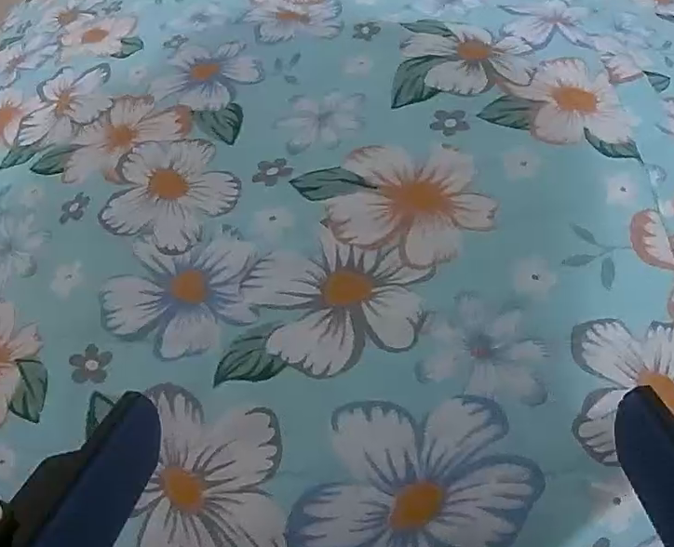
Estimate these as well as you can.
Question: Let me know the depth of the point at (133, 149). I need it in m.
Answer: about 0.280 metres

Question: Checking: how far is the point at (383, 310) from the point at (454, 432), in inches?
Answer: about 2.1 inches

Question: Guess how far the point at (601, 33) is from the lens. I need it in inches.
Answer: about 11.7 inches

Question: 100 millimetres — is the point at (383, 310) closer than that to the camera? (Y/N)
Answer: N

